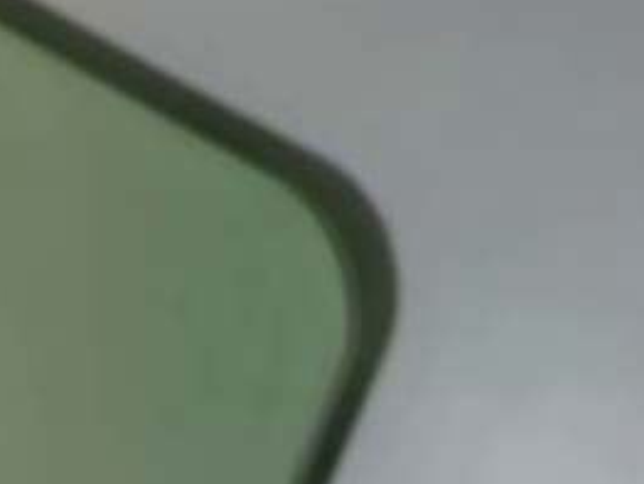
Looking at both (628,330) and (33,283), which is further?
(33,283)

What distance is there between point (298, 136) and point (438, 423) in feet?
0.259

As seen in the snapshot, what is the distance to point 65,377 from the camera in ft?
1.337

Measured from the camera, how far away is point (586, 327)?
1.102ft

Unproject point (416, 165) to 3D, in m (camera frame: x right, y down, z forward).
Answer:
(0.022, -0.018, 0.356)

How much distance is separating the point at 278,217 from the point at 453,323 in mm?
52

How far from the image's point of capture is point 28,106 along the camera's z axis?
0.410 m

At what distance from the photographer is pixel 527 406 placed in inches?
13.54

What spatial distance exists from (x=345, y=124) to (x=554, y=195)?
5.7 cm

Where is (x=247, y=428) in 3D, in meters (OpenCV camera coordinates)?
(-0.019, 0.047, 0.379)

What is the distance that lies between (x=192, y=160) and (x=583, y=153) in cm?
10.4

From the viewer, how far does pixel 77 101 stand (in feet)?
1.318

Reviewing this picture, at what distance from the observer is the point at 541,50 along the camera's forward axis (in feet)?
1.112

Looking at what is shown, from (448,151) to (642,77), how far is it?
0.164 feet

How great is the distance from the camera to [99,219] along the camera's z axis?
15.74 inches

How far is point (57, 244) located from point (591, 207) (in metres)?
0.150

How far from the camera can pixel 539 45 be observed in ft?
1.112

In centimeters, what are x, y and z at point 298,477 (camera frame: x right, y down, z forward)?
(-0.6, 5.9, 37.3)

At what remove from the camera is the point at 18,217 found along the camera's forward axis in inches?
16.28
